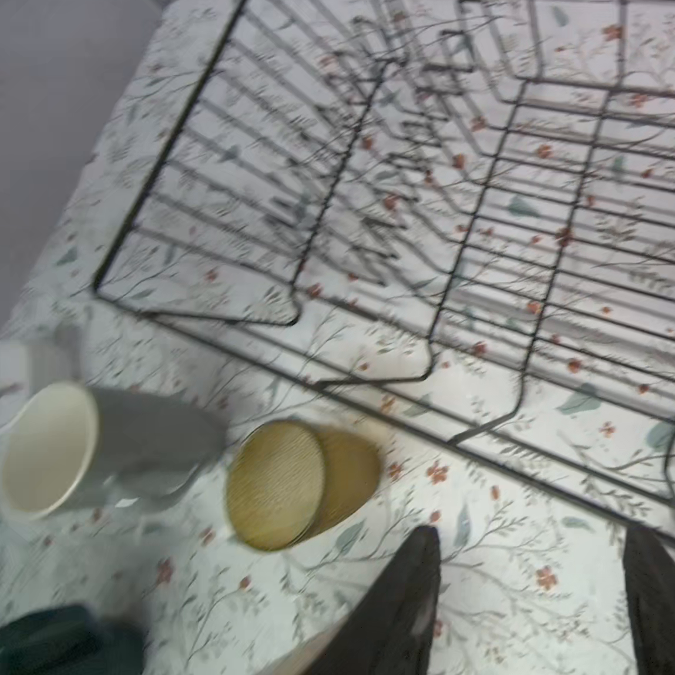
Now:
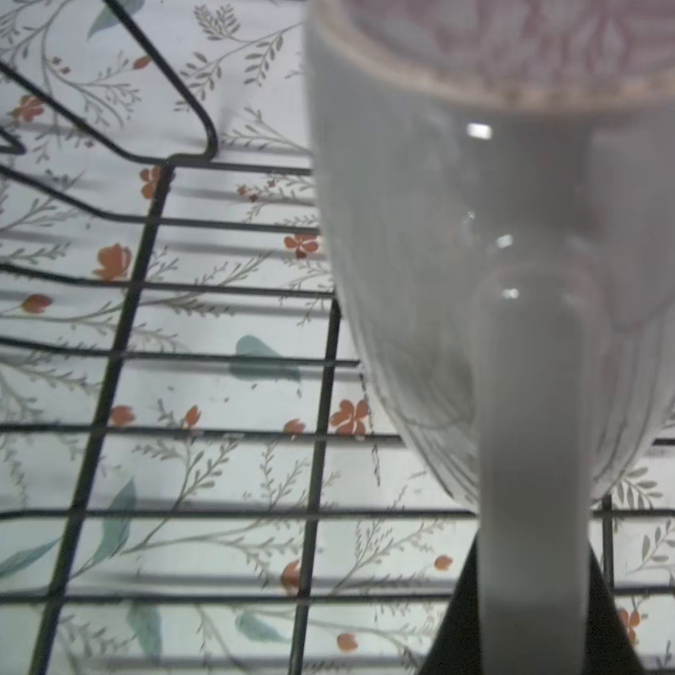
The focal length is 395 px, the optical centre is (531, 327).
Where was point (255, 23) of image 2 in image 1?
[526, 41]
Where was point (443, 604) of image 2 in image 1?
moved
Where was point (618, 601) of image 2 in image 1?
moved
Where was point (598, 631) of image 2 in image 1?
on the gripper
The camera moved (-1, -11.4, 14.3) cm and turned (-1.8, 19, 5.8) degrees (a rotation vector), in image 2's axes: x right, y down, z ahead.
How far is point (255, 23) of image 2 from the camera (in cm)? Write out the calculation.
In image 1: (526, 41)
Lens distortion: small, but non-square pixels can throw off triangulation
Estimated depth ≈ 20.8 cm
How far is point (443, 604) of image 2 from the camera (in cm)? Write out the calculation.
In image 1: it moved, so can't triangulate
Estimated depth ≈ 6.9 cm
